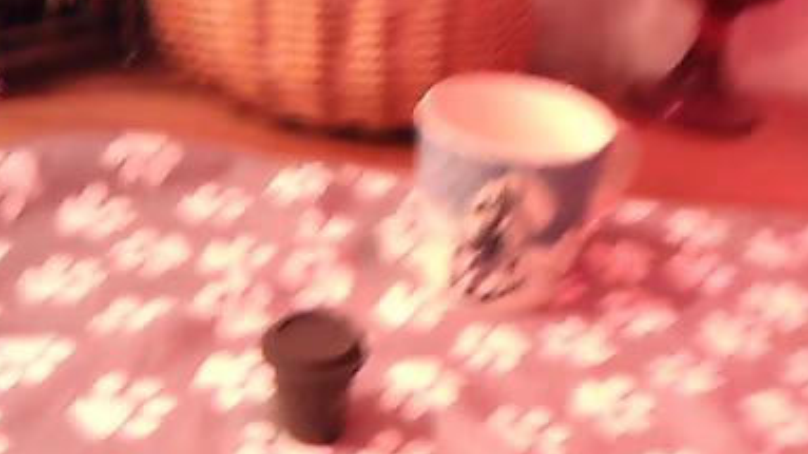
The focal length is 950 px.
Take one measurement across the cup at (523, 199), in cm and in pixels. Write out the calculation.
Actual size ~ 10.8 cm
Edge pixels: (518, 309), (530, 77)
Apparent size = sqrt((530 - 518)**2 + (309 - 77)**2) = 232 px
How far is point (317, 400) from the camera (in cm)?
32.2
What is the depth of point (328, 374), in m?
0.31
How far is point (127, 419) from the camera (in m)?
0.34
